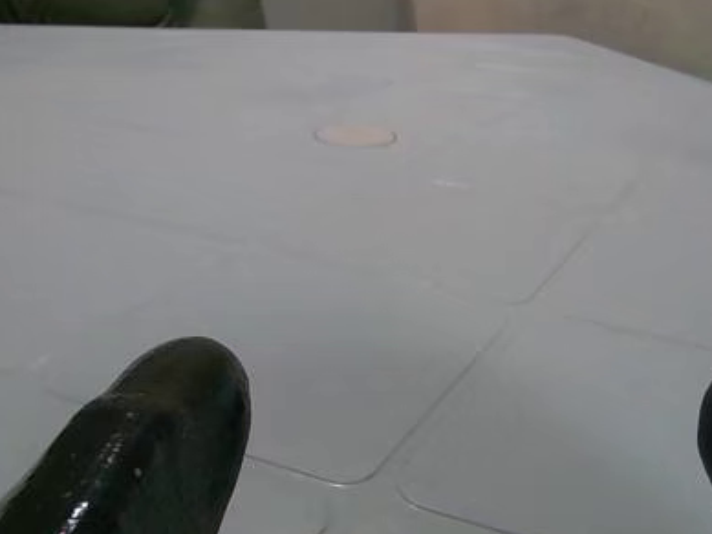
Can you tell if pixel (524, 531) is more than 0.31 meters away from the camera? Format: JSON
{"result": false}
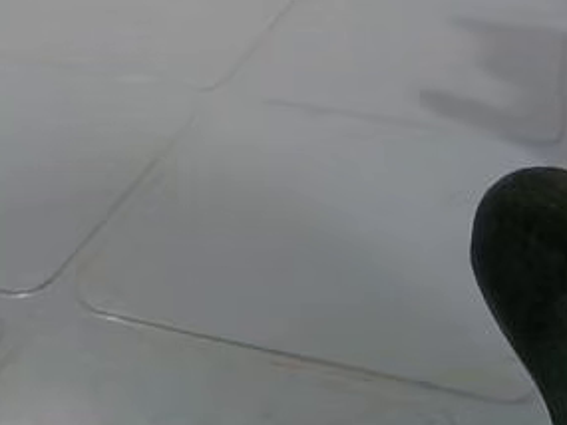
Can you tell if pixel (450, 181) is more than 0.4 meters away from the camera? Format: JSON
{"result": false}
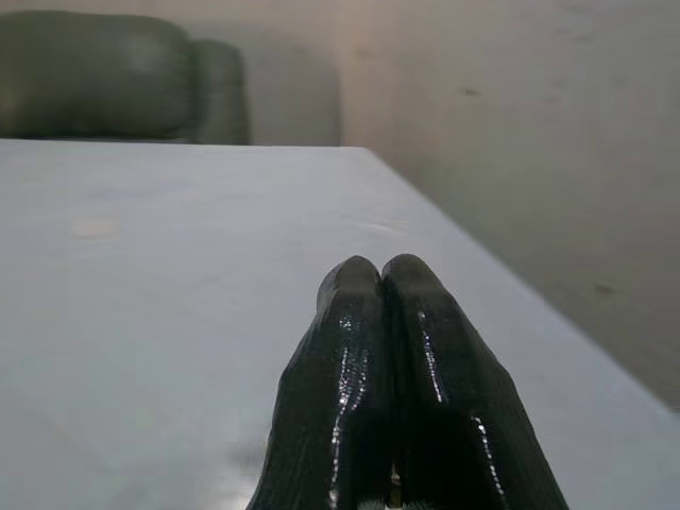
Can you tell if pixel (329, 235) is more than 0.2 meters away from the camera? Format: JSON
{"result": true}
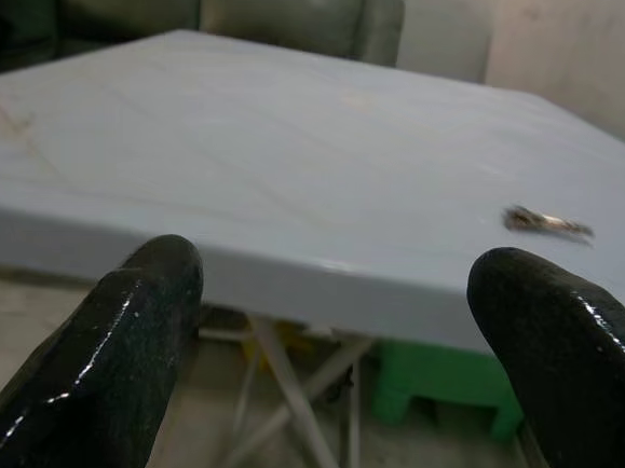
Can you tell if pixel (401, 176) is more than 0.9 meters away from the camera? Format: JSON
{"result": false}
